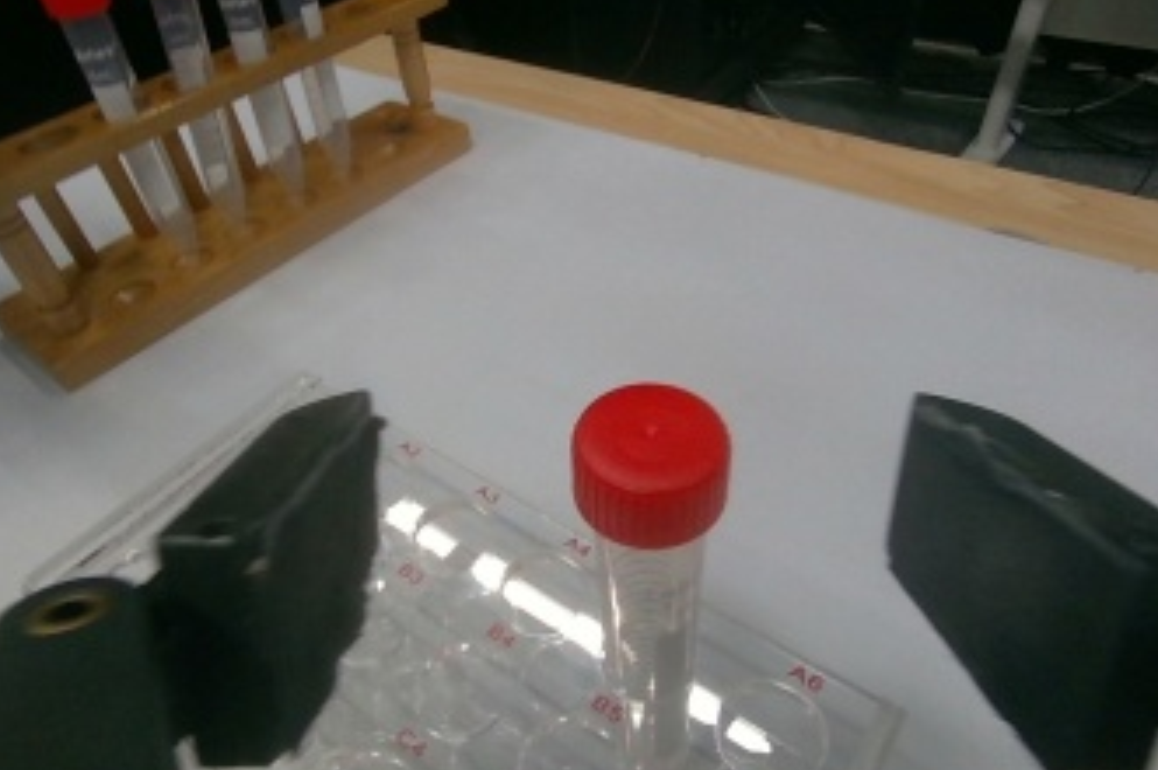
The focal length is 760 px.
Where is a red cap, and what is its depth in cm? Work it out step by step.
Pixel: (648, 446)
Opposite edges: (650, 386), (650, 547)
Size in the image = 547 − 386 = 161 px
Real size ≈ 2.2 cm
Depth = focal length × real size ÷ size in the image = 760 × 2.2 ÷ 161 = 10.4 cm
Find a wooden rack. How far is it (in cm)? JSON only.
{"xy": [92, 306], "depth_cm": 32.6}
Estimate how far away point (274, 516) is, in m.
0.07
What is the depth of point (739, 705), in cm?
12.9
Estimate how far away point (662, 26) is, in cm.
148.1
